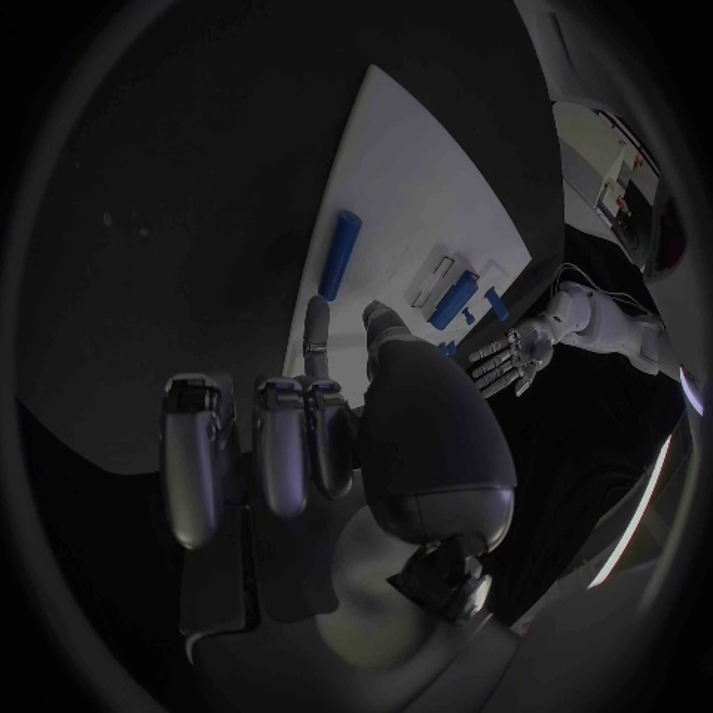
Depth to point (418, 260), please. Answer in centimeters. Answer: about 16 cm
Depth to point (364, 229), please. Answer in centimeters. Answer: about 12 cm
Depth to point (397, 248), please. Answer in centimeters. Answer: about 14 cm
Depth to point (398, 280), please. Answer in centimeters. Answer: about 17 cm
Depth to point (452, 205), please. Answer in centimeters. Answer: about 13 cm
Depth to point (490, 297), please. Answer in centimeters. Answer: about 25 cm
